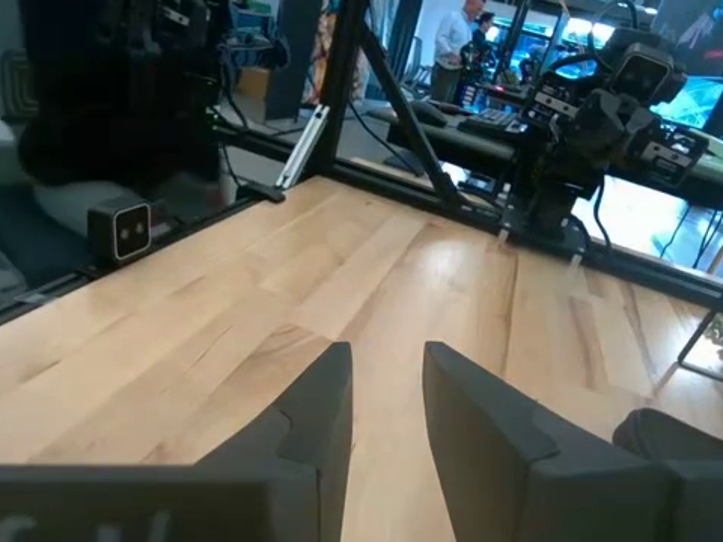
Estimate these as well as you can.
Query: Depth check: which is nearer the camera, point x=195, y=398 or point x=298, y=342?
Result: point x=195, y=398
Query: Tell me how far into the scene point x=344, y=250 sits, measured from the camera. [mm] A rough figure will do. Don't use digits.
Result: five hundred sixty millimetres
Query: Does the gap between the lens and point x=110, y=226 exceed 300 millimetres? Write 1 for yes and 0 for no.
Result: 1
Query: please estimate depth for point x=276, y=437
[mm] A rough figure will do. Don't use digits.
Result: sixty-three millimetres
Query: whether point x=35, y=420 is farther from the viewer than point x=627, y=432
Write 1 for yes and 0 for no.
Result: 0
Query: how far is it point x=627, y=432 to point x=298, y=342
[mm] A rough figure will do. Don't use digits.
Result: two hundred thirty-seven millimetres
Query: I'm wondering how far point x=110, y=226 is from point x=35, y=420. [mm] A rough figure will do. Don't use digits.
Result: one hundred eighty-four millimetres
